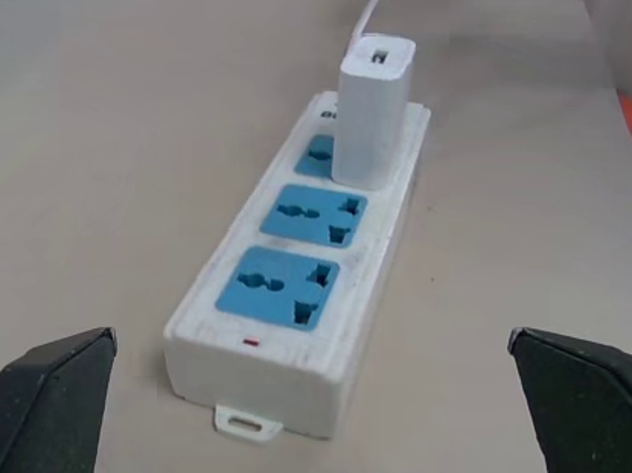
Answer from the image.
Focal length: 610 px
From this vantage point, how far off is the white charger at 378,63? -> 21.3 cm
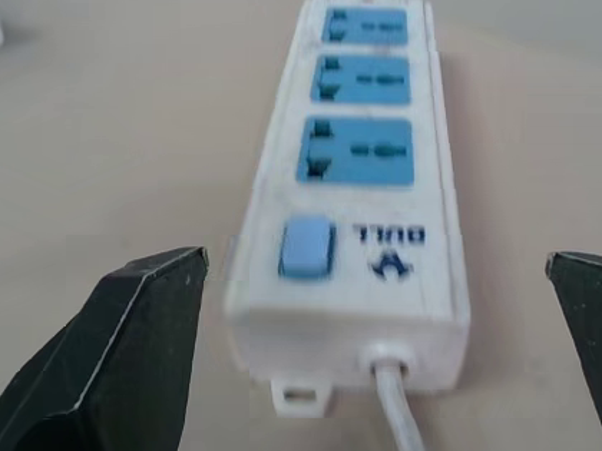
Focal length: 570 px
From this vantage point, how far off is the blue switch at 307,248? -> 14.0 cm
